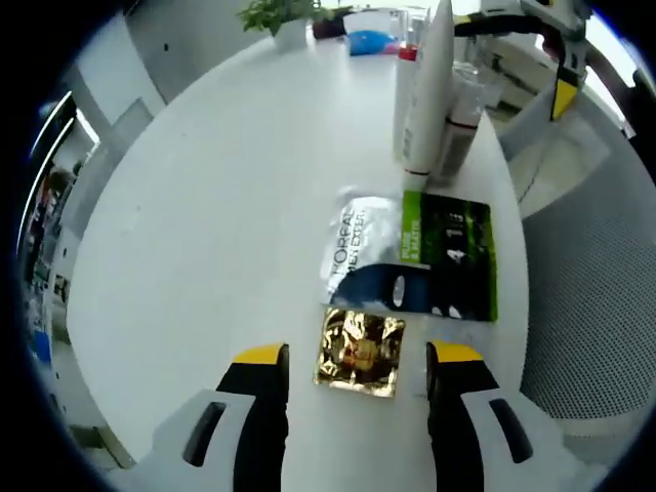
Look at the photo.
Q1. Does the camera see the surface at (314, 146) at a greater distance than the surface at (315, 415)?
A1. yes

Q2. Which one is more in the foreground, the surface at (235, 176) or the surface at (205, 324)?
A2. the surface at (205, 324)

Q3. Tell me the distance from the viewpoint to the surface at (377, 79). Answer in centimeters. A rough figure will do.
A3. 32 cm

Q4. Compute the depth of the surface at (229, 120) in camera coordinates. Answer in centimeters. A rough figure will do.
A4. 31 cm

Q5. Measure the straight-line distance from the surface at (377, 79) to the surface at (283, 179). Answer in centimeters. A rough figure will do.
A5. 30 cm

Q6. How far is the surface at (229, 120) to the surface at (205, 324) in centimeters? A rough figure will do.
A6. 37 cm

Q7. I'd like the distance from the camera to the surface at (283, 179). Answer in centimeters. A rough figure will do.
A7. 23 cm

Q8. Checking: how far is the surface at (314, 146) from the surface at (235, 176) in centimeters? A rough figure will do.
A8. 11 cm

